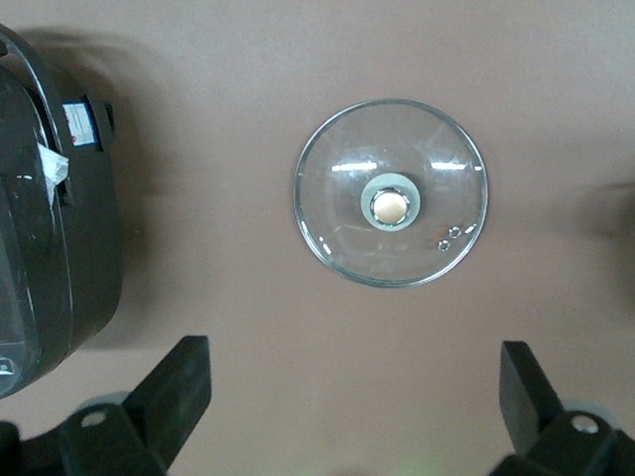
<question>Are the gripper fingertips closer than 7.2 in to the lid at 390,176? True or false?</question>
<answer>false</answer>
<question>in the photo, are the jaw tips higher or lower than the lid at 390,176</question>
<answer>lower</answer>
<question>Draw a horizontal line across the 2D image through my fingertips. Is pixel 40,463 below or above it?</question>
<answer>below</answer>
